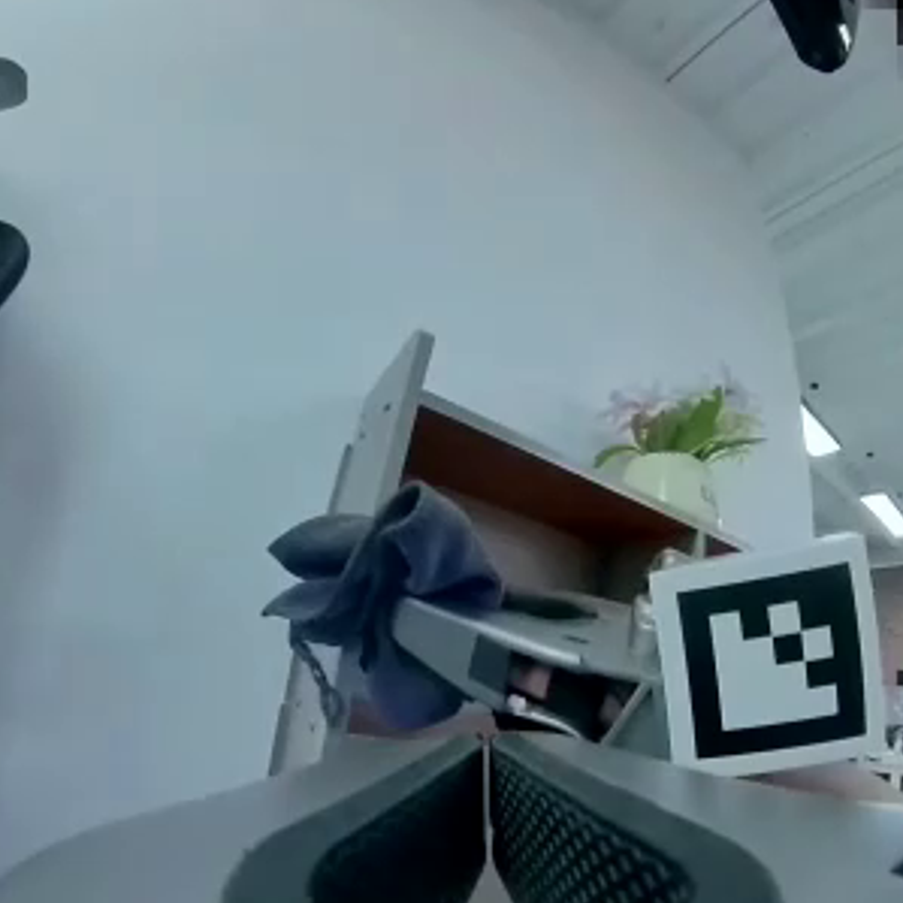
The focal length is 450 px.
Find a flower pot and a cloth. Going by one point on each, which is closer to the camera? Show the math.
Flower pot: pixel (665, 475), depth ≈ 46.9 cm
Cloth: pixel (357, 566), depth ≈ 19.2 cm
Depths: 19.2 < 46.9
Closer: cloth
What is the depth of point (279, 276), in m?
0.403
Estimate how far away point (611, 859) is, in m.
0.063
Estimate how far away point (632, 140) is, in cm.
91.0
